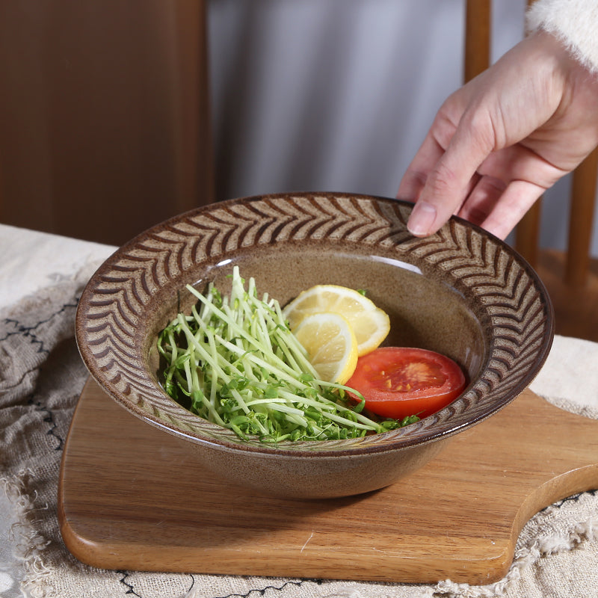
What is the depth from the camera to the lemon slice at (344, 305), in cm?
101.5
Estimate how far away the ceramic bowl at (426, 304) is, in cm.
99.0
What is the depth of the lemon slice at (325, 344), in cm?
99.3
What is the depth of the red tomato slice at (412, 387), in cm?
97.9
